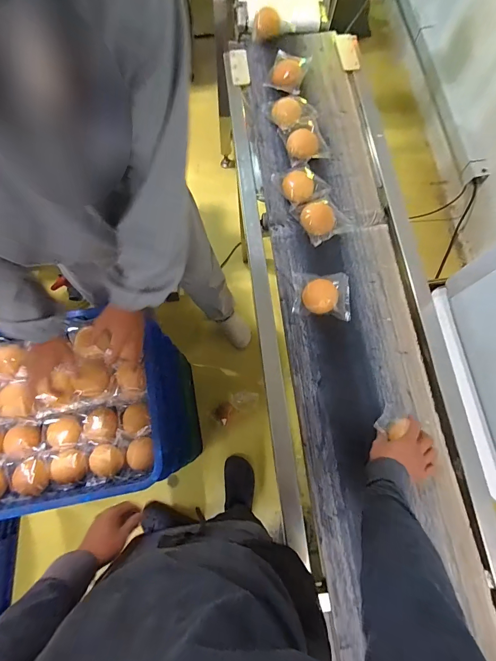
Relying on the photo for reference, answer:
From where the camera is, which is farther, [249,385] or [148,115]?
[249,385]

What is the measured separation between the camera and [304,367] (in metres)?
0.724

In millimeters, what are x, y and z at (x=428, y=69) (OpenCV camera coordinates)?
(908, -1317, 1639)

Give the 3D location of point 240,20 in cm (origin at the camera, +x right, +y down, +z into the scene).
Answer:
(-2.4, -95.1, 99.8)

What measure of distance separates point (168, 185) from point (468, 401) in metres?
0.859

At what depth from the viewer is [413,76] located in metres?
1.734

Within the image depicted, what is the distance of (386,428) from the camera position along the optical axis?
2.082ft

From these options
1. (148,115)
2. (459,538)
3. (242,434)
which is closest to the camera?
(148,115)

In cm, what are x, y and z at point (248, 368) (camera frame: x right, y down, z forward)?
(0.1, 16.3, 139.5)

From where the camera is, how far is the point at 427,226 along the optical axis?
175.7 cm

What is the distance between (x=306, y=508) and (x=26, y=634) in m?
0.461

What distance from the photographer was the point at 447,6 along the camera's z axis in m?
1.482

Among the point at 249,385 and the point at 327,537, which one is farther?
the point at 249,385

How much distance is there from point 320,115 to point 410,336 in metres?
0.676

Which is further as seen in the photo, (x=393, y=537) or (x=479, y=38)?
(x=479, y=38)

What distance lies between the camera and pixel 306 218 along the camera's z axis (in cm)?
78.8

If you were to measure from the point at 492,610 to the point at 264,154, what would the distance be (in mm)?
1105

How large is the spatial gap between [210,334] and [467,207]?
1371 millimetres

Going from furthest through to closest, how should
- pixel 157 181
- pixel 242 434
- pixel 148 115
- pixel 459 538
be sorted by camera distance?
1. pixel 242 434
2. pixel 459 538
3. pixel 157 181
4. pixel 148 115

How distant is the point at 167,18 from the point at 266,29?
0.883 meters

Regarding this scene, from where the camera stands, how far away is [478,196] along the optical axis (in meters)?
1.511

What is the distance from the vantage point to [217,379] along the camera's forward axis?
1.411m

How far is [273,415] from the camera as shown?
70.7 centimetres
